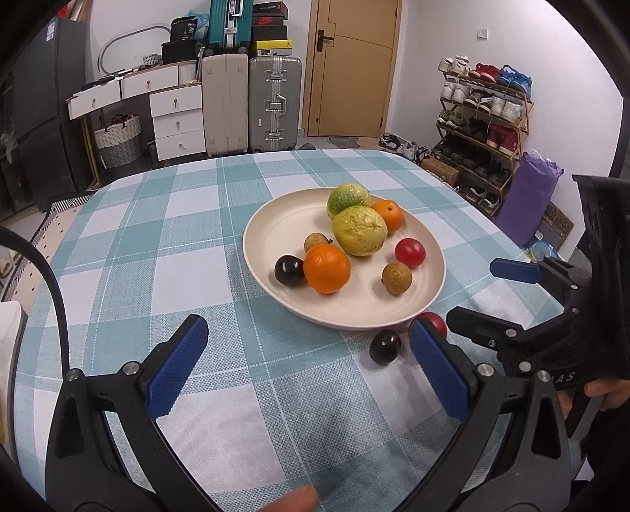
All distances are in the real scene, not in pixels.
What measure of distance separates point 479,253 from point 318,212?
0.745 feet

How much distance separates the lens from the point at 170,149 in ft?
4.40

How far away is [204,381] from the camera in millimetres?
139

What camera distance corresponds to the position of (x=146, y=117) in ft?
4.08

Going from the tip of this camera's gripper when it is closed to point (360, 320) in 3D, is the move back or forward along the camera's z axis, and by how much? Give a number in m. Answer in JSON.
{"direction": "forward", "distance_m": 0.054}

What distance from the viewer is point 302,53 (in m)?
1.58

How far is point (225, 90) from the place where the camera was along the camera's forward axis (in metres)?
1.23

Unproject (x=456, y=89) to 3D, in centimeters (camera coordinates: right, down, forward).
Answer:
(101.3, -106.9, 115.2)

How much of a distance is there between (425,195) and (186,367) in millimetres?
418

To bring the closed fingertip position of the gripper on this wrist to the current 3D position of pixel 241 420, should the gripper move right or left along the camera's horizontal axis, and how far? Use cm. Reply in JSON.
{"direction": "left", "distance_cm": 4.2}

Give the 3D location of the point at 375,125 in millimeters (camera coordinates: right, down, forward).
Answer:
(720, -1296, 2309)

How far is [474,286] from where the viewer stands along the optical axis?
224 millimetres

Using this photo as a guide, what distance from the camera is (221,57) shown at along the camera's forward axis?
1.07 m

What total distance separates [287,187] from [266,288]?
0.22m

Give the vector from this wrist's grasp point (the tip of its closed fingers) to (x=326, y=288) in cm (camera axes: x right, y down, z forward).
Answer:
(1.4, -0.2, 5.6)

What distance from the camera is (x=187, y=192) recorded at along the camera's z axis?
330mm

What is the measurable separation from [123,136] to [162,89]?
38.5 cm

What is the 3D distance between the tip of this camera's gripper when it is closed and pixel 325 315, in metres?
0.06

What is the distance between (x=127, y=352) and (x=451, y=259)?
346mm

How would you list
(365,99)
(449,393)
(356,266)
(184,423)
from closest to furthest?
(449,393), (184,423), (356,266), (365,99)

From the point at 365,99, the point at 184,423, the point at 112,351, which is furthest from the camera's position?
the point at 365,99

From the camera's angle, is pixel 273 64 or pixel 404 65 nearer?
pixel 273 64

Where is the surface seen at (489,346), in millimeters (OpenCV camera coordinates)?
(108, 60, 105)

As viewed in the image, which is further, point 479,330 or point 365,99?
point 365,99

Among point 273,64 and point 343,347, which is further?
point 273,64

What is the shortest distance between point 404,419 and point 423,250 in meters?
0.16

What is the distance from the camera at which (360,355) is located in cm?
16.5
